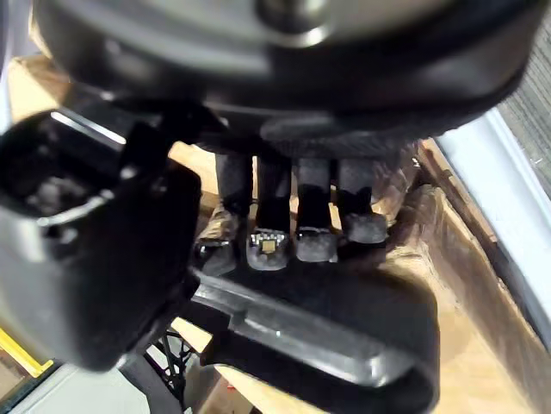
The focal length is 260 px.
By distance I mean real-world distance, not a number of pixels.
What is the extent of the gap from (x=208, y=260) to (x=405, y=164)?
0.111m

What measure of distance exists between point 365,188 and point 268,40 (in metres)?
0.072

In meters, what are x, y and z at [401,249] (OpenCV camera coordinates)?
(0.060, 0.019, 0.131)

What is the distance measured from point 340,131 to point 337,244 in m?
0.061

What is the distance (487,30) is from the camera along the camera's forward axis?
1.68 inches

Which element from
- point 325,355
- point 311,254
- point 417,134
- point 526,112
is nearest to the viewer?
point 417,134

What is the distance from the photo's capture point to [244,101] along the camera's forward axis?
0.054 metres

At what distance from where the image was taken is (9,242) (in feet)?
0.137

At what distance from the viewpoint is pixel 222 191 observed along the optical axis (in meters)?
0.110

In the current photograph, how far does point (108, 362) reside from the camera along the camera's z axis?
0.061 meters

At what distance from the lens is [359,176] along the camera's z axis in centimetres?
10.2

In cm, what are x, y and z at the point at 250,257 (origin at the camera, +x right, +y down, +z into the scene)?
(-1.2, 1.7, 9.9)

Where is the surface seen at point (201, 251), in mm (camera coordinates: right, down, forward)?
(-29, 14, 92)

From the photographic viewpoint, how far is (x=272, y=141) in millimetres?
67

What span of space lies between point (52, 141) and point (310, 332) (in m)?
0.125

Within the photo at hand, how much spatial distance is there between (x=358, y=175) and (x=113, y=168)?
0.081m

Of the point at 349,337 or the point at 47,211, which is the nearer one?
the point at 47,211

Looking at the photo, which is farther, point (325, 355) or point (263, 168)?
point (325, 355)

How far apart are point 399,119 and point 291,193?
65mm

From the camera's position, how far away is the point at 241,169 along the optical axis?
0.350 ft

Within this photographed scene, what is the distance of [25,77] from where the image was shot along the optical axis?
188mm

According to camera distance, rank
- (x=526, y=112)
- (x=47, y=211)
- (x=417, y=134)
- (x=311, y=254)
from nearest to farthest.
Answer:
(x=47, y=211) < (x=417, y=134) < (x=311, y=254) < (x=526, y=112)

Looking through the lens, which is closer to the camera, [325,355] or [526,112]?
[325,355]
